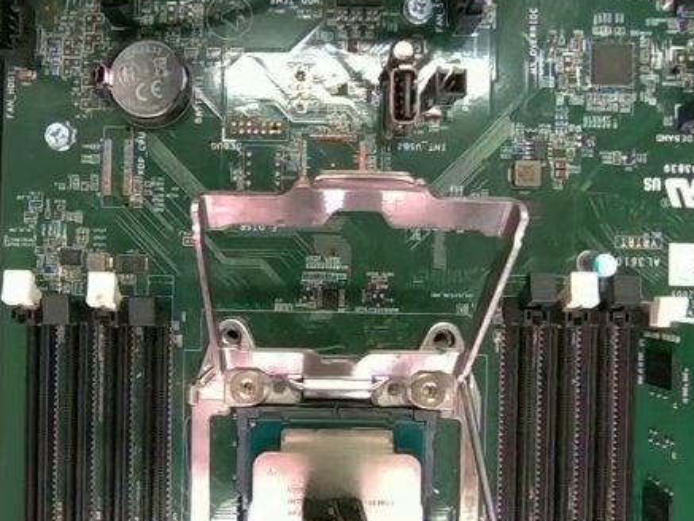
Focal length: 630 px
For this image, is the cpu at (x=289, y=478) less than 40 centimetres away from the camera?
Yes
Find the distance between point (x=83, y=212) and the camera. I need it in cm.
I'd say 16.2 centimetres.
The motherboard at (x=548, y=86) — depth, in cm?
I'd say 17.3 centimetres.
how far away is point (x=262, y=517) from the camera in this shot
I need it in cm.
Somewhere near 15.5 centimetres.
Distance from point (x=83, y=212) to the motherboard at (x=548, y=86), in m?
My estimate is 0.128 metres.
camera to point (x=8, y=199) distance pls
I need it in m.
0.160 metres, roughly.
